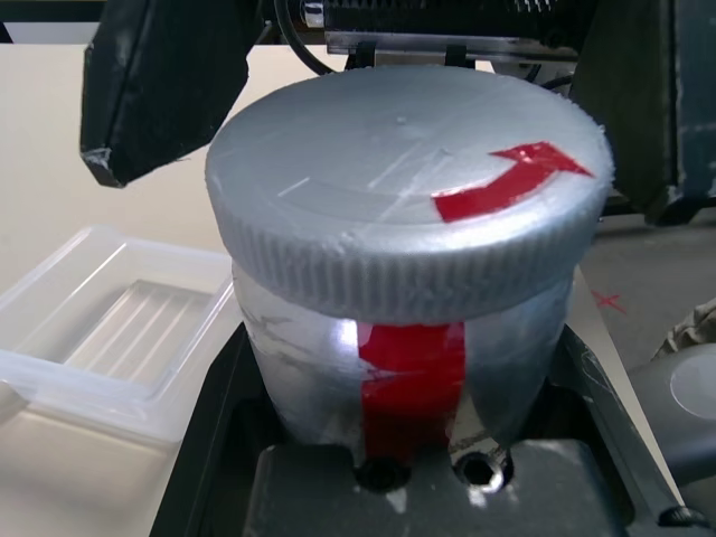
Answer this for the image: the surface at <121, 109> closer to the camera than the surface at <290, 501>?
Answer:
no
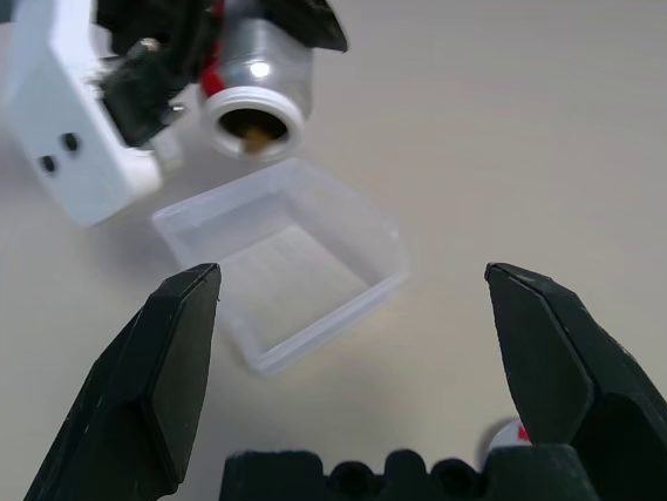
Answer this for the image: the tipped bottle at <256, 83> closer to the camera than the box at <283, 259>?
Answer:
yes
